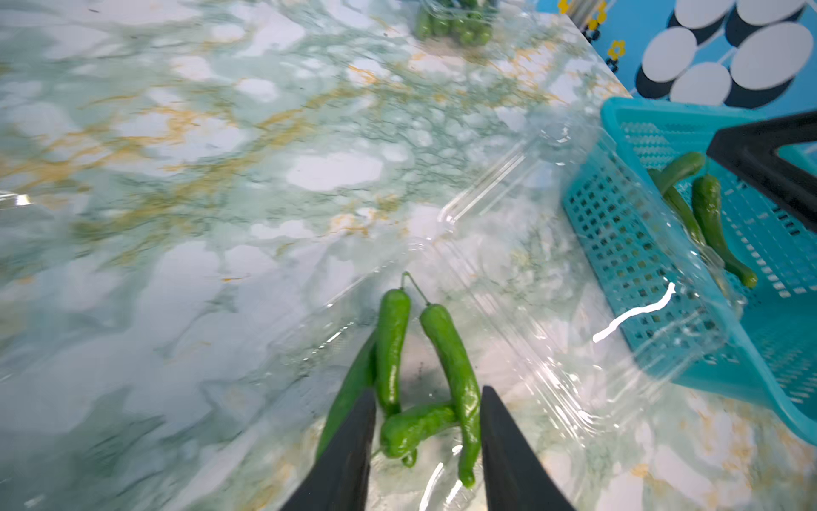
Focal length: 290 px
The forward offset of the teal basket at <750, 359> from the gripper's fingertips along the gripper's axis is 6.5 centimetres.
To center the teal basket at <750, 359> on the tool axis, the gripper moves 20.4 centimetres right and 5.5 centimetres down.
